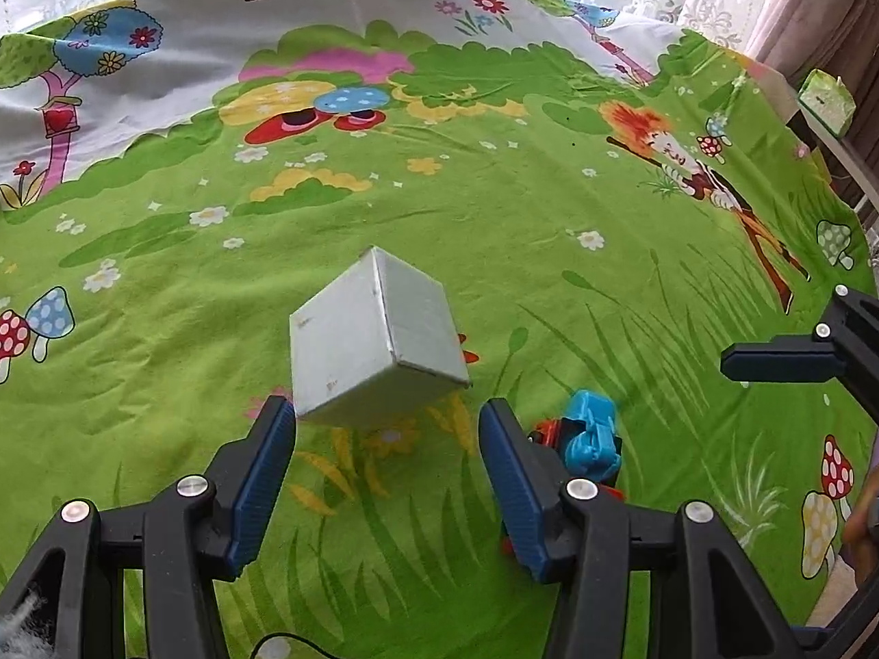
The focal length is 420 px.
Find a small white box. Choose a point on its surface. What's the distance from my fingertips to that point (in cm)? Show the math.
Where the fingertips would meet: pixel (384, 404), depth ≈ 13.1 cm
Small white box: pixel (375, 347), depth ≈ 11.3 cm
Ahead = object depth - fingertip depth = 11.3 - 13.1 = -1.8 cm
Right of the fingertips ≈ -0.2 cm
Down from the fingertips ≈ -2.0 cm
Distance = √(ahead² + right² + down²) = √((-1.8)² + (-0.2)² + (-2.0)²) = 2.7 cm
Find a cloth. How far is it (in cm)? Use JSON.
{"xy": [116, 199], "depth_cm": 20.3}
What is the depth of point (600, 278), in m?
0.201
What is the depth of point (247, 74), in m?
0.296
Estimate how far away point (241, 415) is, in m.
0.141
